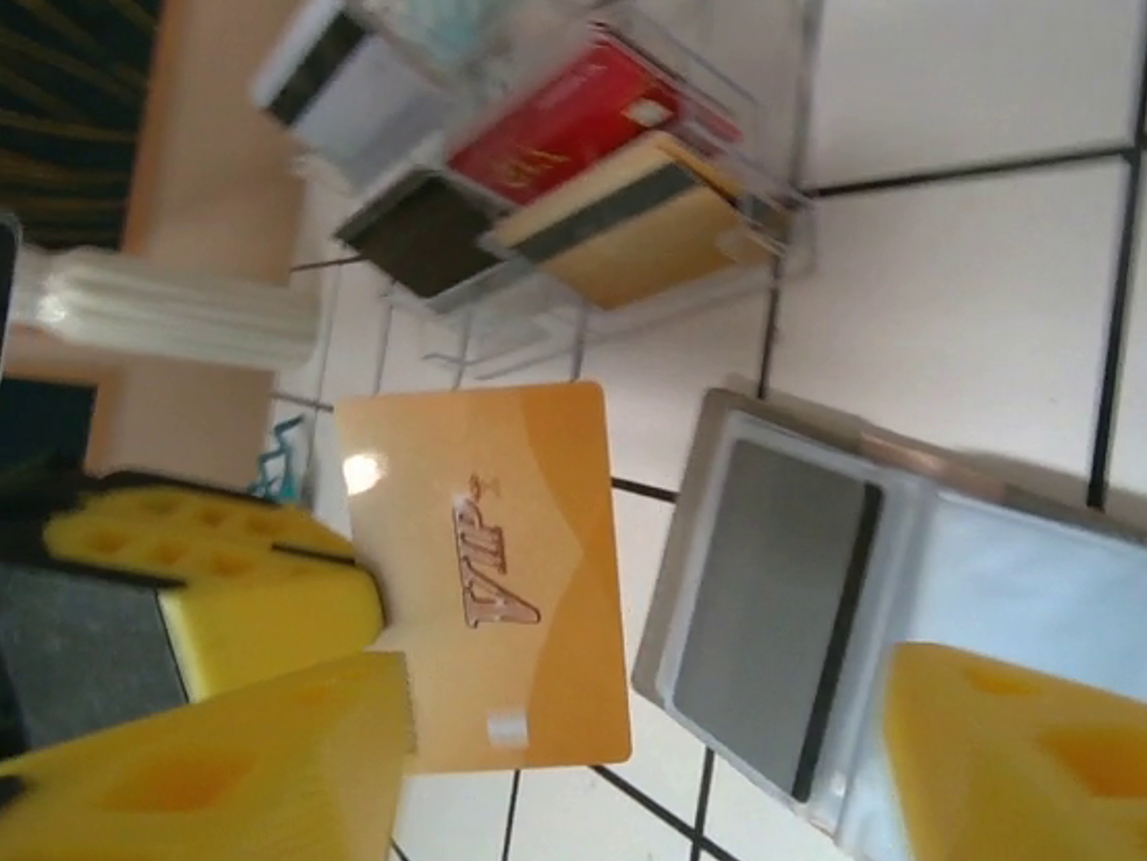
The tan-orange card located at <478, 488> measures 1.9 inches across.
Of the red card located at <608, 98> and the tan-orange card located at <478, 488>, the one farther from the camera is the red card.
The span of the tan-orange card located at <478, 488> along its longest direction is 3.2 inches.
